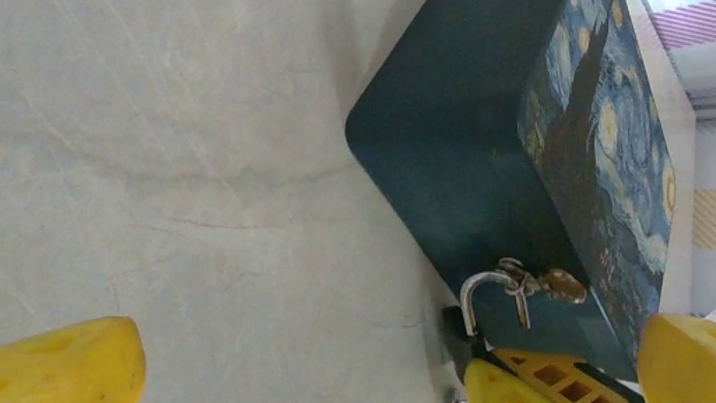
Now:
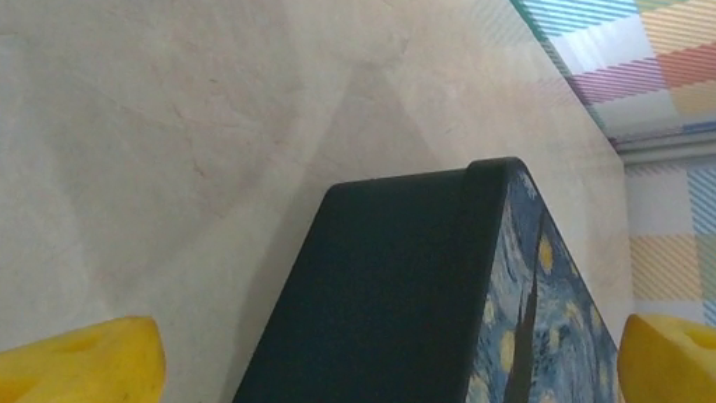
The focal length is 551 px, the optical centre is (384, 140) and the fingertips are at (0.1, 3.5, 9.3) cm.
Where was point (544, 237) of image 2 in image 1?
[617, 1]
